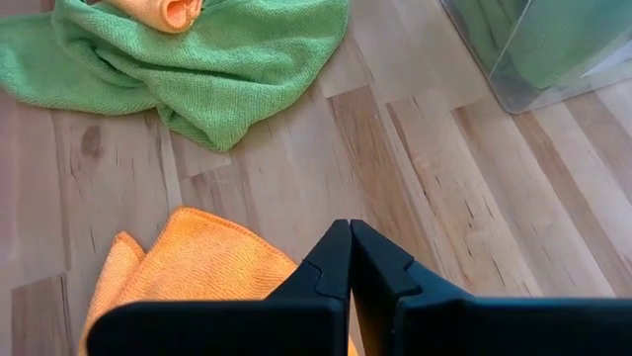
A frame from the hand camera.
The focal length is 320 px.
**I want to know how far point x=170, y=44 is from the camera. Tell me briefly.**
243 millimetres or so.

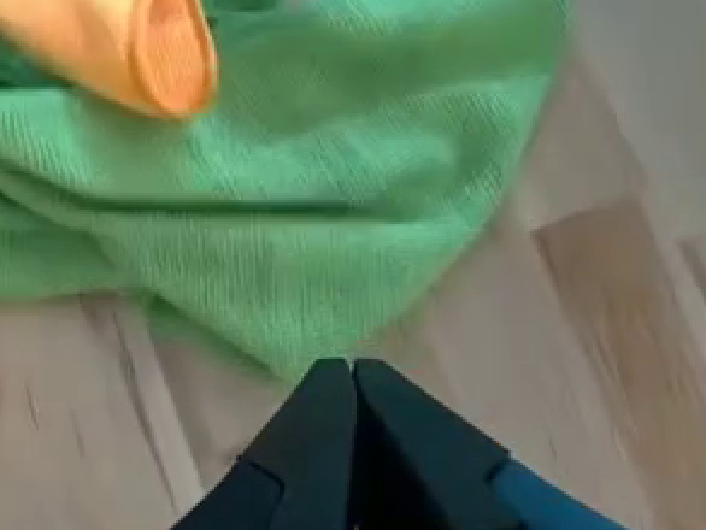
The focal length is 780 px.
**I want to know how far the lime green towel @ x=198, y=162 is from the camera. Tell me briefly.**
232 millimetres or so.

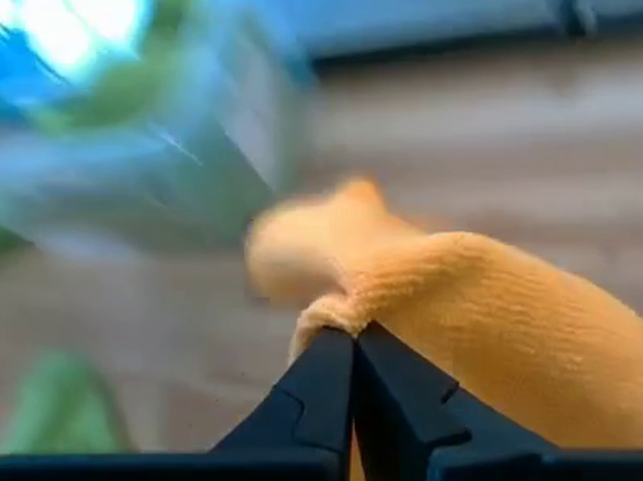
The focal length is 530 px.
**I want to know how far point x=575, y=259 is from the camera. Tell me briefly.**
290 millimetres or so.

